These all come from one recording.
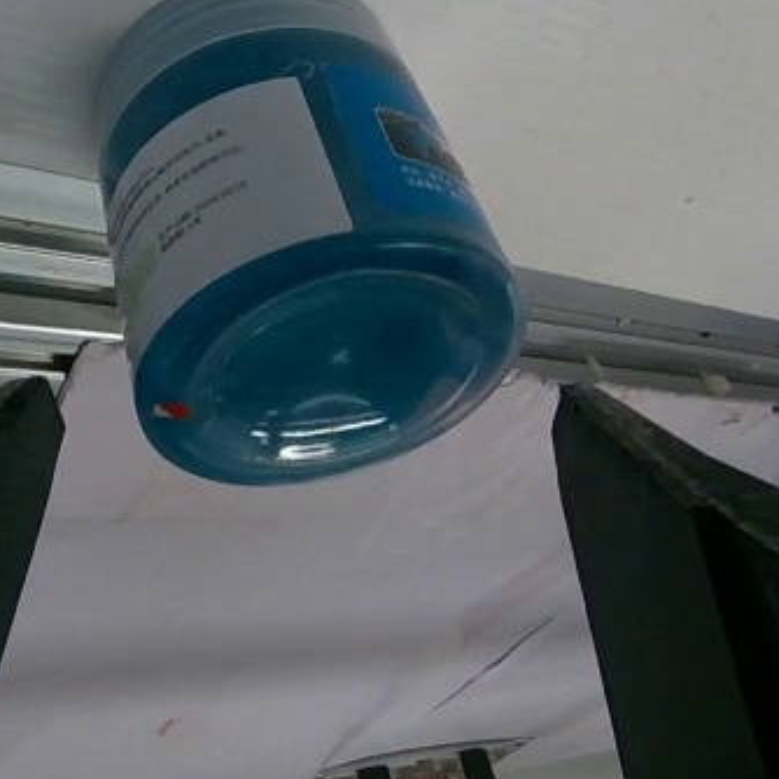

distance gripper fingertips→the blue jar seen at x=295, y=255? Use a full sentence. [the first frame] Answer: The blue jar seen at x=295, y=255 lies roughly 3.3 cm from the fingertips.
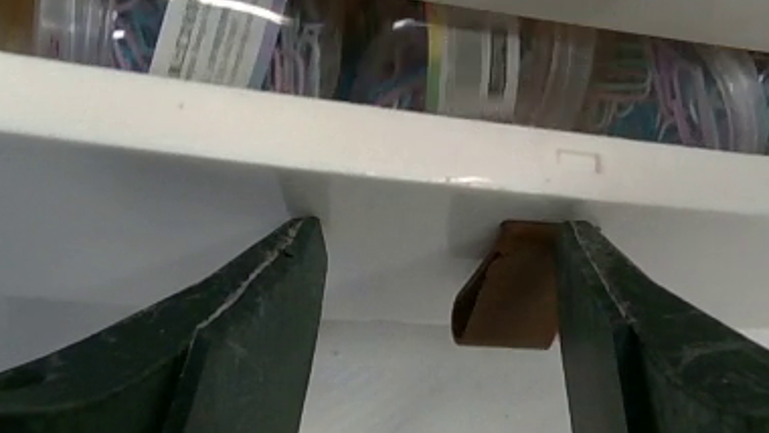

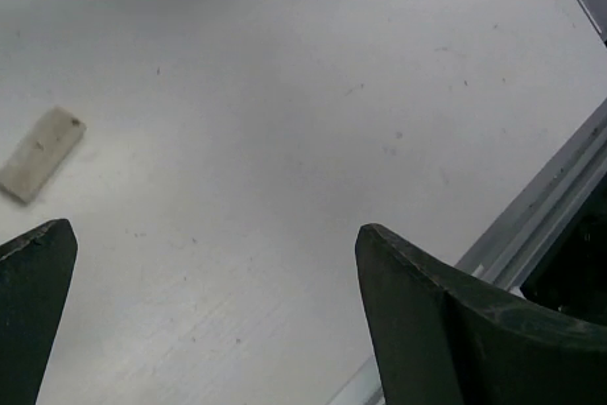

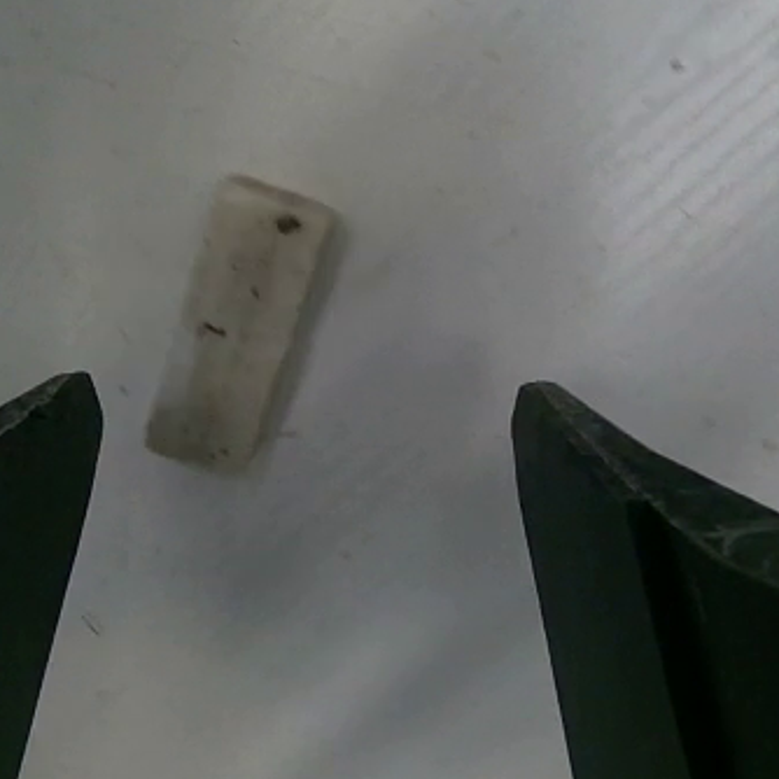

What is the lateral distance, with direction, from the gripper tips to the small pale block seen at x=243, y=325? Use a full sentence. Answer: The sideways correction needed to align the end effector with the small pale block seen at x=243, y=325 is 1.1 cm left.
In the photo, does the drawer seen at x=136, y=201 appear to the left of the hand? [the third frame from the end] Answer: yes
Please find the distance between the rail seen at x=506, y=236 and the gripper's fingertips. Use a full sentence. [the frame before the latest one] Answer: Measured at the fingertips, my distance to the rail seen at x=506, y=236 is 36.4 cm.
